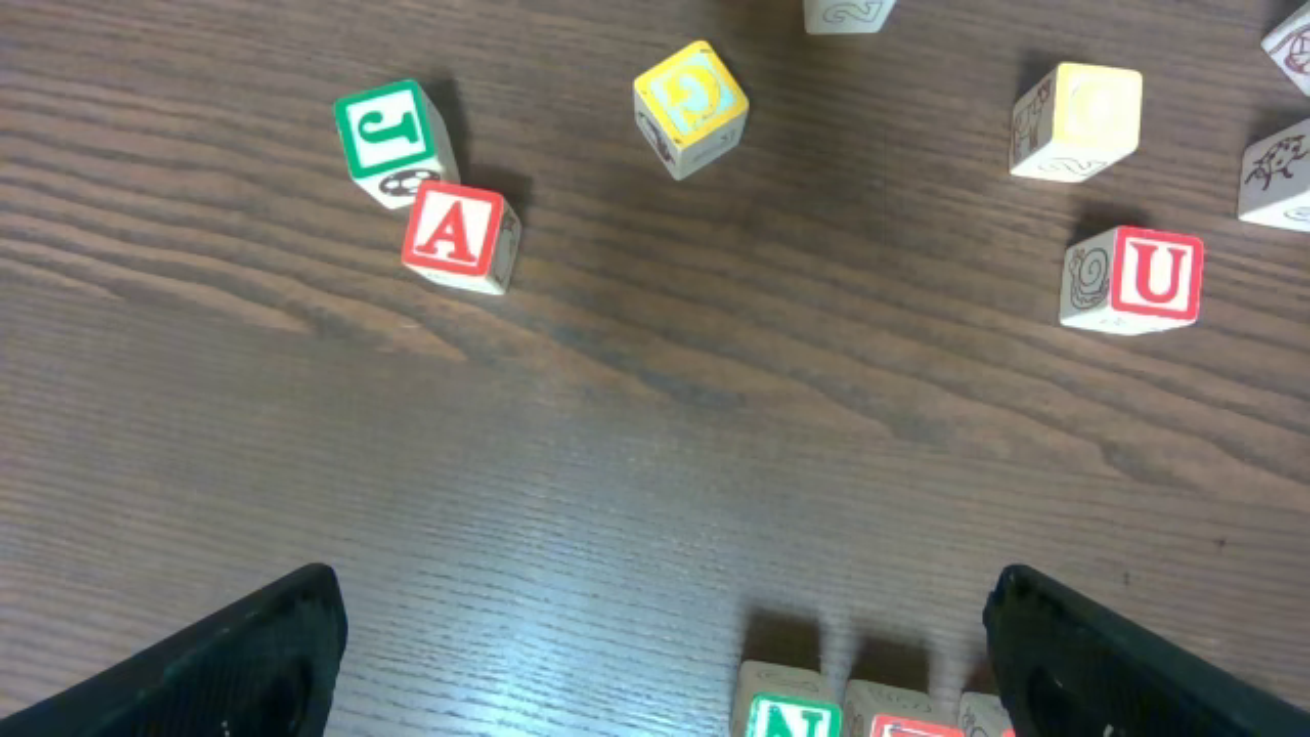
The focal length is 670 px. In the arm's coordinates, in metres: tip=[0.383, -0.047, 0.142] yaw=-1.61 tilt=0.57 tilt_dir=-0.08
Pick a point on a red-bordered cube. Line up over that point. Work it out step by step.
Red-bordered cube: at (461, 236)
Spot straight below the gripper: (647, 506)
Offset right in the picture ≈ -0.064 m
Offset up in the picture ≈ 0.092 m
Picture right, in the arm's axes = (cos(yaw), sin(yaw)) = (cos(-1.61), sin(-1.61)) = (-0.039, -0.999)
Picture up, in the arm's axes = (-sin(yaw), cos(yaw)) = (0.999, -0.039)
Move = offset right * picture right + offset up * picture up = -0.064 * (-0.039, -0.999) + 0.092 * (0.999, -0.039) = (0.094, 0.060) m
New position = tip + move = (0.383, -0.047) + (0.094, 0.060) = (0.477, 0.013) m
Distance to move = sqrt(0.094^2 + 0.060^2) = 0.112 m
Lined up to begin with (within 0.02 m)? 0.112 >= 0.02, so no
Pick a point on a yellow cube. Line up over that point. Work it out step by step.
Yellow cube: at (1075, 134)
Spot straight below the gripper: (647, 506)
Offset right in the picture ≈ 0.145 m
Offset up in the picture ≈ 0.130 m
Picture right, in the arm's axes = (cos(yaw), sin(yaw)) = (cos(-1.61), sin(-1.61)) = (-0.039, -0.999)
Picture up, in the arm's axes = (-sin(yaw), cos(yaw)) = (0.999, -0.039)
Move = offset right * picture right + offset up * picture up = 0.145 * (-0.039, -0.999) + 0.130 * (0.999, -0.039) = (0.124, -0.150) m
New position = tip + move = (0.383, -0.047) + (0.124, -0.150) = (0.507, -0.197) m
Distance to move = sqrt(0.124^2 + (-0.150)^2) = 0.195 m
Lined up to begin with (within 0.02 m)? 0.195 >= 0.02, so no
